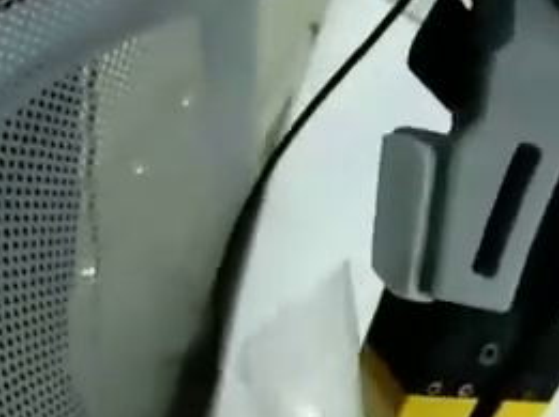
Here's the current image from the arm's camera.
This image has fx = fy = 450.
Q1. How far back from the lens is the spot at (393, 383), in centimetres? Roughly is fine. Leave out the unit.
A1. 10

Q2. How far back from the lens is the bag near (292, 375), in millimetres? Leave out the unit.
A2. 231

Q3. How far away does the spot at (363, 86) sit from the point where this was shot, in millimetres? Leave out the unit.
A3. 491

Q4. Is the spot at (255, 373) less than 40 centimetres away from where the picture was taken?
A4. Yes

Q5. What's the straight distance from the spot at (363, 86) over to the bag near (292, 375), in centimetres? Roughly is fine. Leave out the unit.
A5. 35

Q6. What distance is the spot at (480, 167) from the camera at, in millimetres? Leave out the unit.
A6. 76

